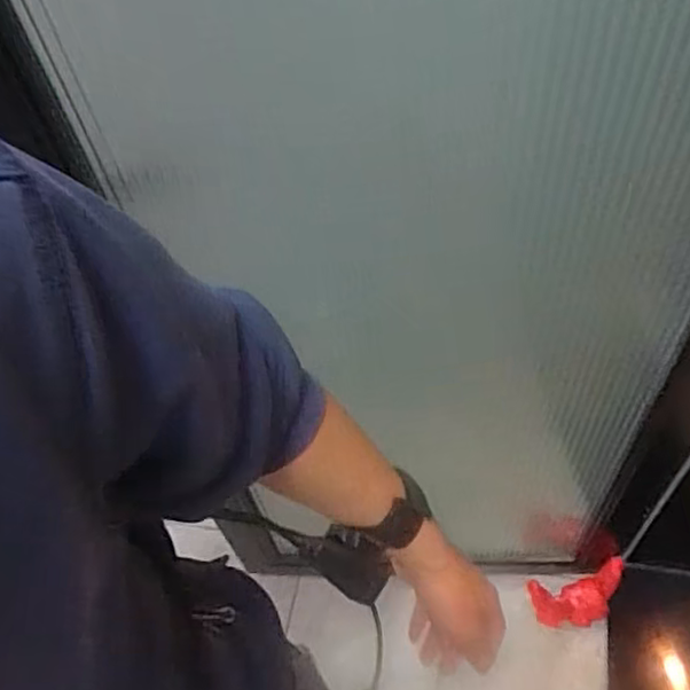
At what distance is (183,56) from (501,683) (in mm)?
1251

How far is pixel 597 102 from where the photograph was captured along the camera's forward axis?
55.1 centimetres

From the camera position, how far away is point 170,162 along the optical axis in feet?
2.11

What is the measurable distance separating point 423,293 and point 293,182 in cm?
23.2

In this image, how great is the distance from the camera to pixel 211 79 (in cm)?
55.7

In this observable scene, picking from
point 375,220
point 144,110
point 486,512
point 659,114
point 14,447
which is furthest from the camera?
point 486,512

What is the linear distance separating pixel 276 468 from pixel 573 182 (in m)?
0.36

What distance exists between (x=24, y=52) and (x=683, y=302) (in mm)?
634

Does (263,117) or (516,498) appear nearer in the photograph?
(263,117)

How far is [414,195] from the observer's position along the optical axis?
2.241 ft

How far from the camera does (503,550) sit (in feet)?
4.41

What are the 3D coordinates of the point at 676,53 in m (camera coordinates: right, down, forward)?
(0.246, -0.217, 0.499)

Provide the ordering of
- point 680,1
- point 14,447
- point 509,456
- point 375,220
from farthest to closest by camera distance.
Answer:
point 509,456, point 375,220, point 680,1, point 14,447

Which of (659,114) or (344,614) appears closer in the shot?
(659,114)

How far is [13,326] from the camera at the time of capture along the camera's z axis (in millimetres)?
203

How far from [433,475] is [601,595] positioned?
16.26 inches

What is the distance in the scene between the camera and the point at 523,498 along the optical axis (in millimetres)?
1202

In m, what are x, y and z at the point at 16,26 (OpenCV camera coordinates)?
(-0.219, -0.215, 0.498)

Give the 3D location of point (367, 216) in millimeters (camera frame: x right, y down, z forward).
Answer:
(24, -131, 716)

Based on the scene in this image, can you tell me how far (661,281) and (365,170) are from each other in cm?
32.3

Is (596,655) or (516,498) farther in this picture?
(596,655)

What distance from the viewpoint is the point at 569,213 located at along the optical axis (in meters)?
0.65

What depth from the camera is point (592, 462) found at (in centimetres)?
103.8
